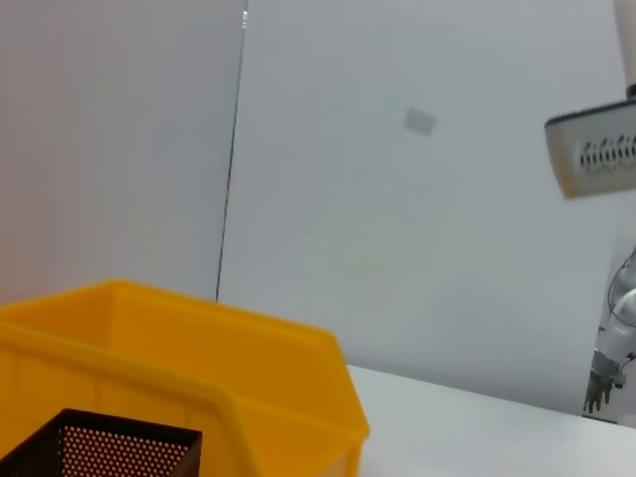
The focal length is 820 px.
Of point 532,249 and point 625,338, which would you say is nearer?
point 532,249

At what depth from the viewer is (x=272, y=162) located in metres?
0.90

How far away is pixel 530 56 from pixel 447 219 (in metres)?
0.18

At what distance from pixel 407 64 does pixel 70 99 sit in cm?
36.8

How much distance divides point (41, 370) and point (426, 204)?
48.2 centimetres

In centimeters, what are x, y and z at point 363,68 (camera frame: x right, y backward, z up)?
(4.7, -85.9, 17.7)

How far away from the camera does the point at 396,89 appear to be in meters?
0.85

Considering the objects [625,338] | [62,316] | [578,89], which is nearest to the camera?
[62,316]

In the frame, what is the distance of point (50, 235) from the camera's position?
61.5 centimetres

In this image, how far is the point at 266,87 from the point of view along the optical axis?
2.913ft

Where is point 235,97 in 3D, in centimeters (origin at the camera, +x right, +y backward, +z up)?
(-9.0, -89.7, 15.3)

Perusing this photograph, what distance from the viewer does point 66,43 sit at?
1.975ft

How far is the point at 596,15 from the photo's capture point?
801mm

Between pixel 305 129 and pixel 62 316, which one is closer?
pixel 62 316

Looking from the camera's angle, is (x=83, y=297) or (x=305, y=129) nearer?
(x=83, y=297)

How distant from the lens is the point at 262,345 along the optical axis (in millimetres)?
566

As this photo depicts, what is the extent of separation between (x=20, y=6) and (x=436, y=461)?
1.493ft

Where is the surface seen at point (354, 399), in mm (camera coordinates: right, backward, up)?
(24, -546, -107)

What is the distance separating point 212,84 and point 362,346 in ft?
1.06

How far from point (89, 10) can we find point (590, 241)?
517mm

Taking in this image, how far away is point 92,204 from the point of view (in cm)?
66.3

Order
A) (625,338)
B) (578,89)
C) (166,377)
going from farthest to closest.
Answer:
(625,338) > (578,89) > (166,377)

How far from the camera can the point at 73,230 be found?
2.110 ft
